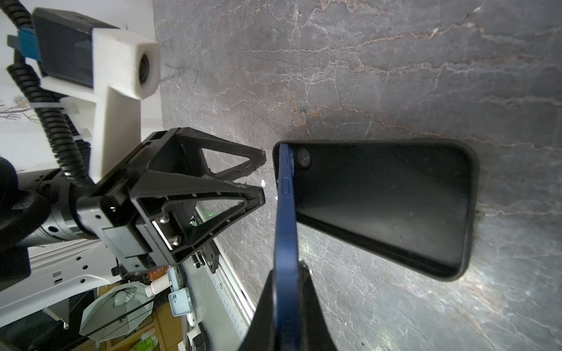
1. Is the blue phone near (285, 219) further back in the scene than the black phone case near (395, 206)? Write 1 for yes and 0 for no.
0
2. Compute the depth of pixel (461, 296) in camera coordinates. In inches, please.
4.5 in
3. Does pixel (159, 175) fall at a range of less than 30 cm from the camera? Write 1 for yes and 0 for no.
1
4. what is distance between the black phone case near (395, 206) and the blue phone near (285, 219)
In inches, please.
3.5 in
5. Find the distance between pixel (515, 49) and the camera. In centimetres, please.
8.4 cm
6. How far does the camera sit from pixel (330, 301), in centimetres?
19.4 cm
